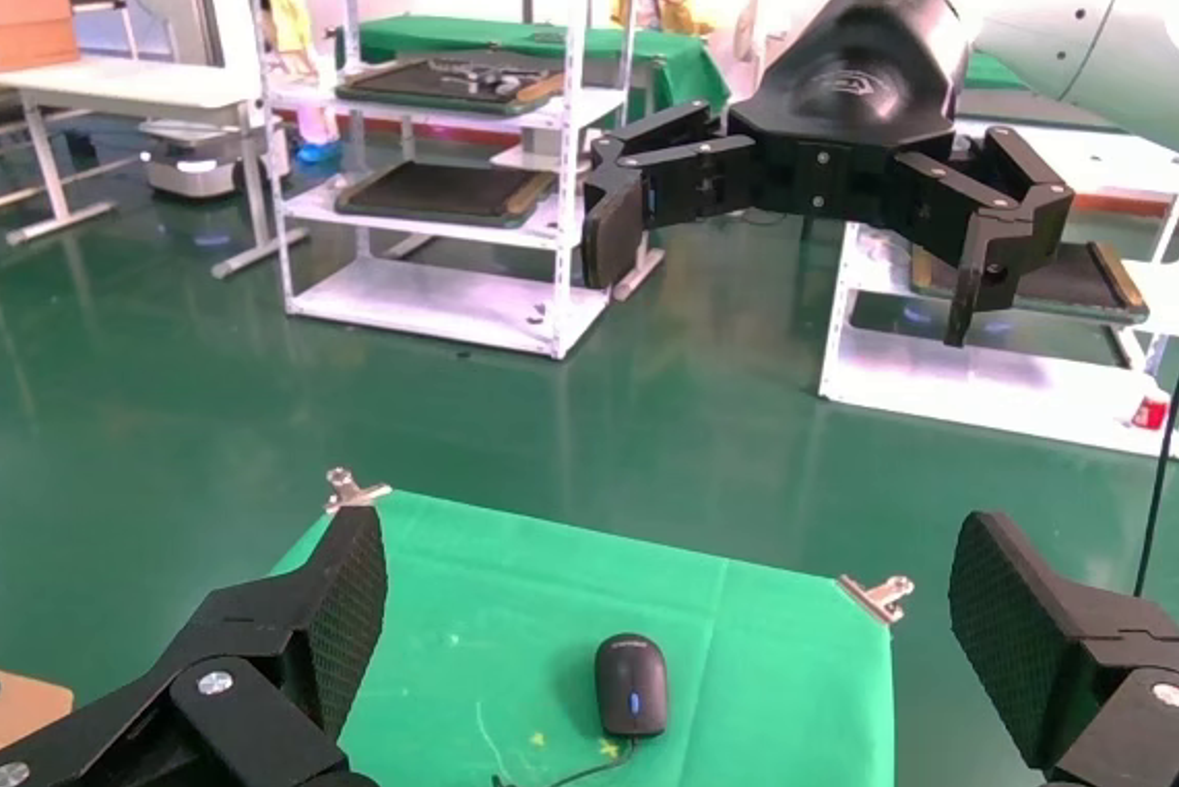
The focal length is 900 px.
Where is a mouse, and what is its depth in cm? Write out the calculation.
Location: (630, 686)
Edges: (631, 635), (631, 738)
Size in pixels = 738 − 635 = 103 px
Actual size ≈ 8.6 cm
Distance = focal length × actual size ÷ size in pixels = 900 × 8.6 ÷ 103 = 75.1 cm
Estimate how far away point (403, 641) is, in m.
0.802
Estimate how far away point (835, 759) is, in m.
0.721
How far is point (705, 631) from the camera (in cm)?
83.8
